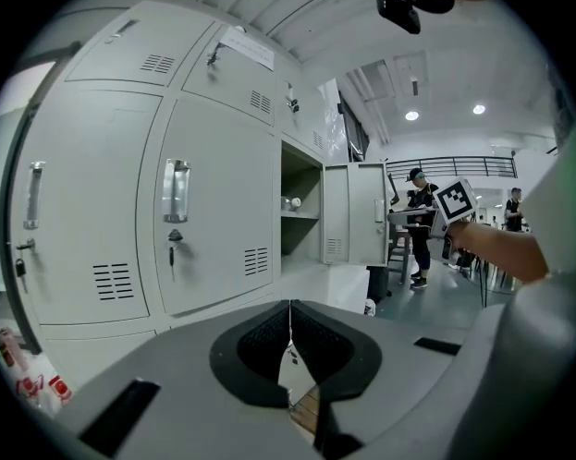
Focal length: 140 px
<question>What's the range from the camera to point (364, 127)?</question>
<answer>About 4139 millimeters.</answer>
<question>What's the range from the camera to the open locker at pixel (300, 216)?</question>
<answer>About 538 millimeters.</answer>
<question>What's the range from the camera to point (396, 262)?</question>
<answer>About 2145 millimeters.</answer>
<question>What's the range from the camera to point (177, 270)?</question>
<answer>About 208 millimeters.</answer>
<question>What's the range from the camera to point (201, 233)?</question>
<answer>About 242 millimeters.</answer>
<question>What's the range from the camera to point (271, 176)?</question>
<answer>About 361 millimeters.</answer>
